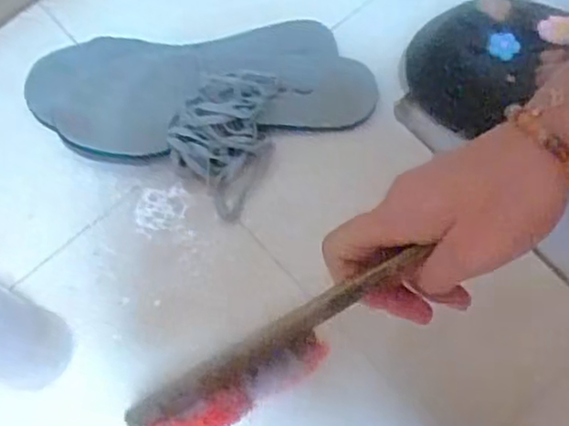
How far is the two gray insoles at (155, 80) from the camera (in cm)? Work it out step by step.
Opposite edges: (28, 107), (372, 76)
Physical span ≈ 24.9 cm
Apparent span = √((372 - 28)² + (107 - 76)²) = 345 px
Focal length ≈ 680 px
Distance = focal length · physical span / apparent span = 680 · 24.9 / 345 = 49.1 cm
